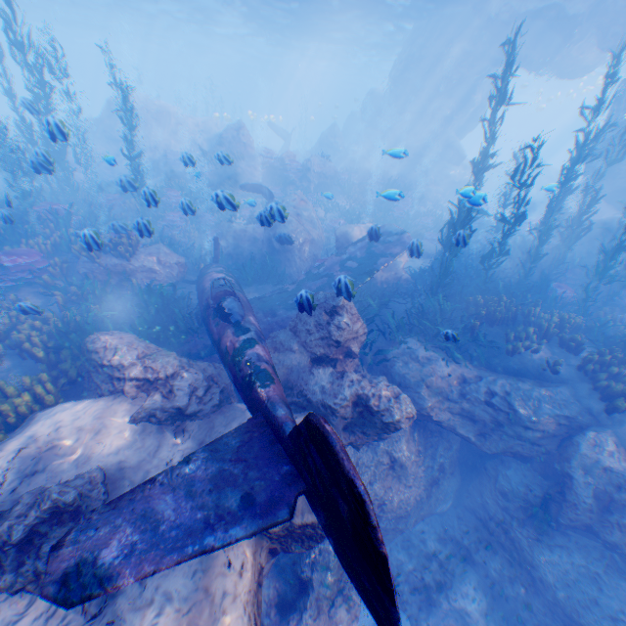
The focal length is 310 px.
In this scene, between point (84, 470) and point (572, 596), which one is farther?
point (572, 596)

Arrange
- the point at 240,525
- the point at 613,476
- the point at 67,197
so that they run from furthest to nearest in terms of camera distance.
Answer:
the point at 67,197
the point at 613,476
the point at 240,525

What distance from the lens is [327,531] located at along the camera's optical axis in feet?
11.5

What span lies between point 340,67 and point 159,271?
61.5 metres

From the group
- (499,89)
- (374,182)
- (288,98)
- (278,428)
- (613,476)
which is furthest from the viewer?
(288,98)

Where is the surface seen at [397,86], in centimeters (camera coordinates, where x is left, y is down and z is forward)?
(-773, -2067, 2858)

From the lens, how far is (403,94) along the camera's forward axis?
2850cm

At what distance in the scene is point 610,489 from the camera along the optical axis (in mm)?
7109

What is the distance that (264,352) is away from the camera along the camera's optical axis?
19.2 feet

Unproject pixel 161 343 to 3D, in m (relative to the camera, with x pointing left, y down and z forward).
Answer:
(4.18, 0.85, 8.66)

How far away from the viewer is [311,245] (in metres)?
13.6

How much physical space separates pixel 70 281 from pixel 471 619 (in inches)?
623

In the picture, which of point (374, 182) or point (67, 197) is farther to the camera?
point (374, 182)

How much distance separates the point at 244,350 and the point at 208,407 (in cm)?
160

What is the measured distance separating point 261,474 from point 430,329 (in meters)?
7.84

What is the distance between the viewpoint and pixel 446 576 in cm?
955

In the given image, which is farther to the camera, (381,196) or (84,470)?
(381,196)

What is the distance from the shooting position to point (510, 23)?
1861 cm

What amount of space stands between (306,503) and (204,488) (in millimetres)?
1858

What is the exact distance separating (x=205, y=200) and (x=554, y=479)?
66.2 feet

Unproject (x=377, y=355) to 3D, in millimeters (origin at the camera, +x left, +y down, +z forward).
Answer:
(-1948, 1294, 9516)

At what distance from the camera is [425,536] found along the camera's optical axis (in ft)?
33.6

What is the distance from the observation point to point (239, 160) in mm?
20453
